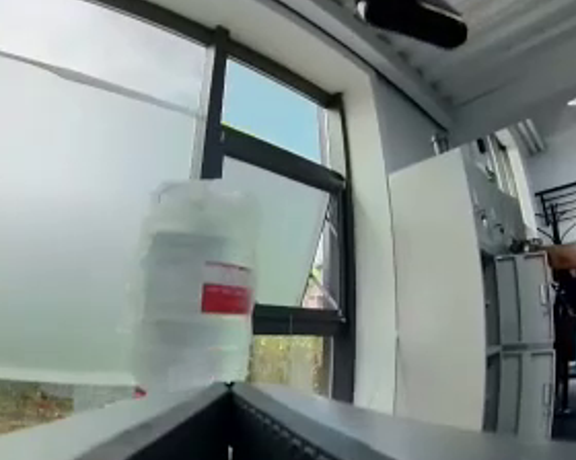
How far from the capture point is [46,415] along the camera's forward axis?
2.507 ft

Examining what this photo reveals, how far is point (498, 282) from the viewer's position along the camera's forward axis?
1385mm

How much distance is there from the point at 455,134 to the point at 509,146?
13.722 ft

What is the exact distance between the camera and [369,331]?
61.82 inches

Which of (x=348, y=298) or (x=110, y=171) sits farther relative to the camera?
(x=348, y=298)

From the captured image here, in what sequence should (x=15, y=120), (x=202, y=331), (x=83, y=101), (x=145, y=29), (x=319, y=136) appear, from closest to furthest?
(x=202, y=331) < (x=15, y=120) < (x=83, y=101) < (x=145, y=29) < (x=319, y=136)

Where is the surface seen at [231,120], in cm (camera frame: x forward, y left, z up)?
(153.1, 28.0, 57.2)

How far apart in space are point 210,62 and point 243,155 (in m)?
0.518

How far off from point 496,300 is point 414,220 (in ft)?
1.793

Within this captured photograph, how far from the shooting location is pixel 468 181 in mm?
1337

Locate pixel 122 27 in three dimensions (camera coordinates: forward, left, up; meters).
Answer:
(1.192, 0.756, 0.993)

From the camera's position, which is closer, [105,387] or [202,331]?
[202,331]

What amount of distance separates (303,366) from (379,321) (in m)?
0.468

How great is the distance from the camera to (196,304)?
513 mm

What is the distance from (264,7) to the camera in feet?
4.592

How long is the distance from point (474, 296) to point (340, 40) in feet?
5.155

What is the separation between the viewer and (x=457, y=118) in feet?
8.687

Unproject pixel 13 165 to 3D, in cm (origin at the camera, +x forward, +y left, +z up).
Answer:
(81.6, 95.3, 23.6)

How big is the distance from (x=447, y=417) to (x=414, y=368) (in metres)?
0.257

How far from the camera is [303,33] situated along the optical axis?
1.582 meters

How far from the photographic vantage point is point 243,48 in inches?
64.63

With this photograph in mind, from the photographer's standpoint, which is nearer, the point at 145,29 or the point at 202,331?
the point at 202,331

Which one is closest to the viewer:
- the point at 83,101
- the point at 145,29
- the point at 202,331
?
the point at 202,331
